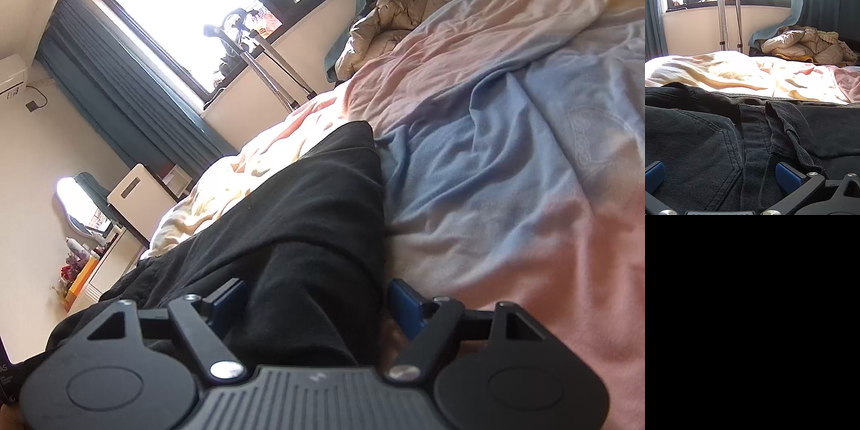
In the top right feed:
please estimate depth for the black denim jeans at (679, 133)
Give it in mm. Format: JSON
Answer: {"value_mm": 167}
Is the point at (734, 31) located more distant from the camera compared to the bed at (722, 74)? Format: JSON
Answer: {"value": true}
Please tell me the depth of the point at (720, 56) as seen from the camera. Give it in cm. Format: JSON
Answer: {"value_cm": 48.9}
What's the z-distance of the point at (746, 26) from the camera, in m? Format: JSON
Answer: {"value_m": 1.582}
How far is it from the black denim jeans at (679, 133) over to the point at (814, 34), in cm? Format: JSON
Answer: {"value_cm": 128.2}
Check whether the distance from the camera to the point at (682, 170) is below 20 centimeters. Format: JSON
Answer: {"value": true}
